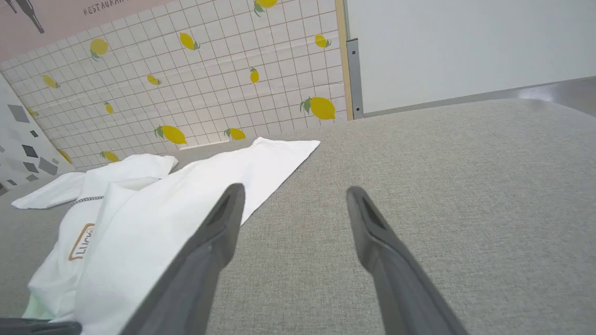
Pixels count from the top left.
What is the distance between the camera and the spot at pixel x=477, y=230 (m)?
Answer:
About 0.195 m
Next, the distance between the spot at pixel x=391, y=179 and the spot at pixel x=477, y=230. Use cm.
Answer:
About 8.5 cm
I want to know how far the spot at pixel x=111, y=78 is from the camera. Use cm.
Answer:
About 89.0 cm
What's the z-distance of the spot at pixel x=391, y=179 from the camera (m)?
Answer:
About 0.261 m
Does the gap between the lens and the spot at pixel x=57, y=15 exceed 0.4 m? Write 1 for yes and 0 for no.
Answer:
1
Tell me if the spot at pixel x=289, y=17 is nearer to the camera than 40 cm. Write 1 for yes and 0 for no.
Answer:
0
